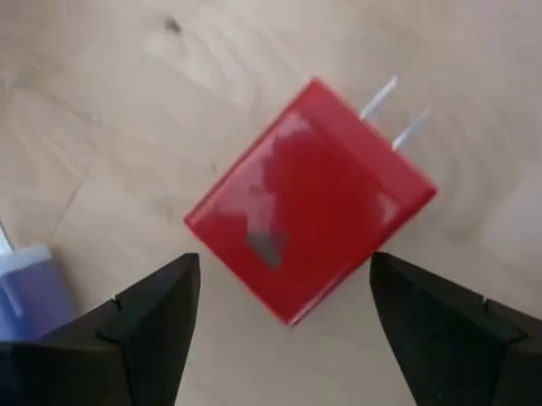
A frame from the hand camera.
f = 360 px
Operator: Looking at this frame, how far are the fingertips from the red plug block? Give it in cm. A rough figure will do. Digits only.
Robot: 3
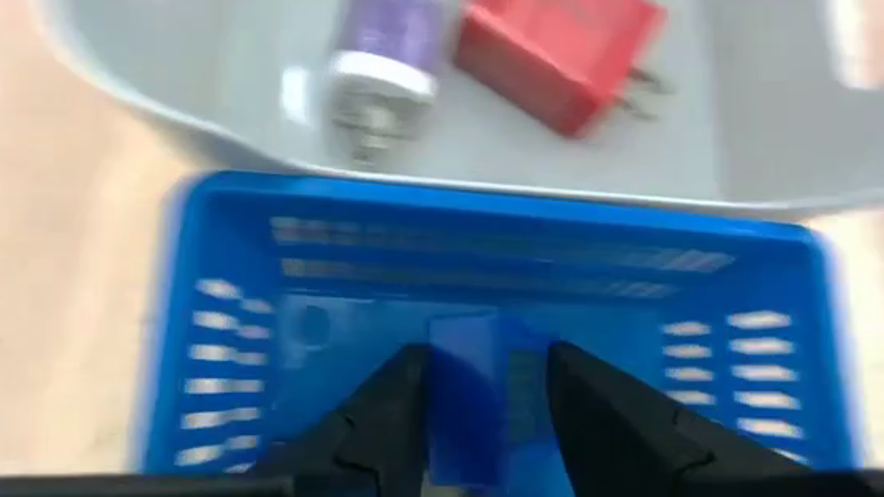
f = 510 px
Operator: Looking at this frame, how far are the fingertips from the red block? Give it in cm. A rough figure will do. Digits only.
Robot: 11
